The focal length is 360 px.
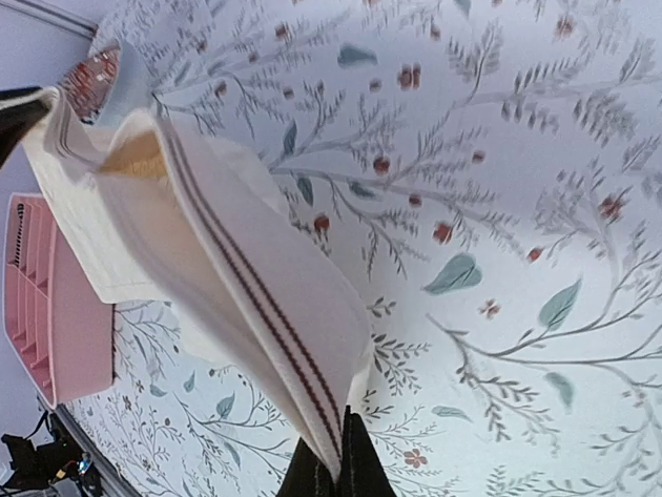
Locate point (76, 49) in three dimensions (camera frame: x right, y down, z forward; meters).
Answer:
(-0.514, -0.398, 0.518)

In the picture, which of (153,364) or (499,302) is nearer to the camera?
(499,302)

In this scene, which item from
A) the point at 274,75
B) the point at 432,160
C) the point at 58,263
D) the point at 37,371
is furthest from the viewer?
the point at 37,371

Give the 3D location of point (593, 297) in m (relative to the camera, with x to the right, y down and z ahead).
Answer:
(0.136, 0.026, 0.150)

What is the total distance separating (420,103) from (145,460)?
447 millimetres

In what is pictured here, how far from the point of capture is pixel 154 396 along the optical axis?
0.314 meters

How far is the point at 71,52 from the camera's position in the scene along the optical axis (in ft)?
1.680

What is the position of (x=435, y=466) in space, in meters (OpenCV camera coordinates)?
(0.063, 0.132, 0.184)

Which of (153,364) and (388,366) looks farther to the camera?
(153,364)

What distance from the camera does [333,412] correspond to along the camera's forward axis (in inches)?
2.89

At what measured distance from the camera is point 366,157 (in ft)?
0.712

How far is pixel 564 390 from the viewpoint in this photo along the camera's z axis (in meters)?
0.153

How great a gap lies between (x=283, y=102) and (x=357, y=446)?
238mm

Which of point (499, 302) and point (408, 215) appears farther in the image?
point (408, 215)

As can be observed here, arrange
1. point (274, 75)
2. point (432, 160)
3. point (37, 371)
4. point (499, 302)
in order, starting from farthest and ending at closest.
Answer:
point (37, 371), point (274, 75), point (432, 160), point (499, 302)

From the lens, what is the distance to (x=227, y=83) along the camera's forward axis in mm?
283

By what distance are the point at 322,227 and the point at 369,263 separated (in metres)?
0.040

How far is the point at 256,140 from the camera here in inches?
10.27

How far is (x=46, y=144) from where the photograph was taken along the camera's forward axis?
144 millimetres

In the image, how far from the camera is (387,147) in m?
0.210

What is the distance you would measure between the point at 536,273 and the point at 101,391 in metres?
0.446

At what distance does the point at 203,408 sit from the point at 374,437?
15.7 centimetres

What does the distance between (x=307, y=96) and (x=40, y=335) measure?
1.437 feet
